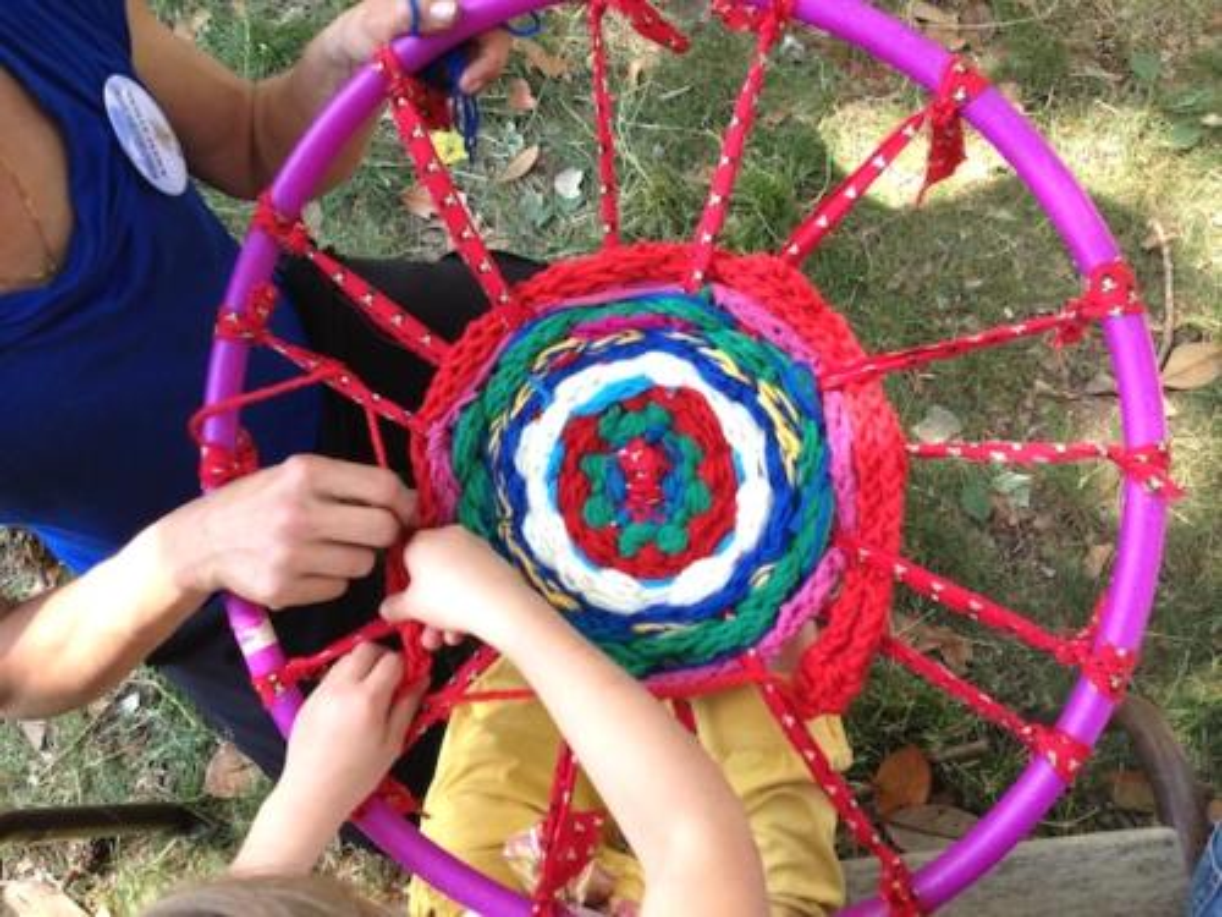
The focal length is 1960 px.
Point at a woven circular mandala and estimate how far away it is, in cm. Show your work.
Pixel: (651, 475)
Edge pixels: (504, 348), (788, 597)
Size in the image = √((788 - 504)² + (597 - 348)²) = 378 px
True size ≈ 23.1 cm
Distance = focal length · true size / size in the image = 1960 · 23.1 / 378 = 119.8 cm
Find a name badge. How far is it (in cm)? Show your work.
Pixel: (145, 135)
Edge pixels: (111, 77), (179, 194)
Size in the image = √((179 - 111)² + (194 - 77)²) = 135 px
True size ≈ 8.7 cm
Distance = focal length · true size / size in the image = 1960 · 8.7 / 135 = 126.3 cm
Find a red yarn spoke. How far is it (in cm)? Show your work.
Pixel: (1061, 324)
Edge pixels: (824, 385), (1135, 292)
Size in the image = √((1135 - 824)² + (385 - 292)²) = 325 px
True size ≈ 18.4 cm
Distance = focal length · true size / size in the image = 1960 · 18.4 / 325 = 111.0 cm
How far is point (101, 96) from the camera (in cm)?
124.0
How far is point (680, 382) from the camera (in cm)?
120.2
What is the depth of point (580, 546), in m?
1.20
